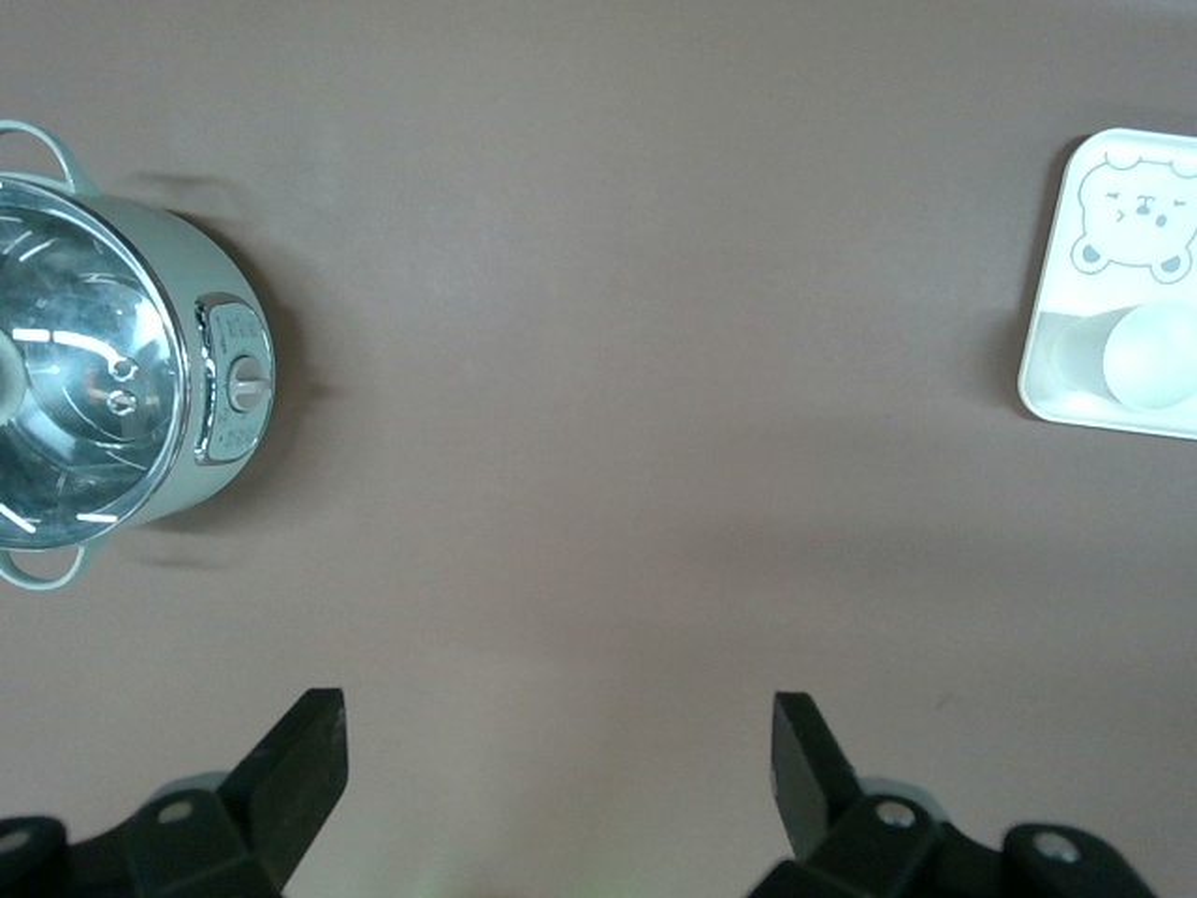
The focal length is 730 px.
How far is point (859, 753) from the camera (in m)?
0.634
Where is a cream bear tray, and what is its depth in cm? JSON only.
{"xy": [1111, 341], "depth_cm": 48.6}
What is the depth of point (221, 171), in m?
0.568
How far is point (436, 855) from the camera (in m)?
0.665
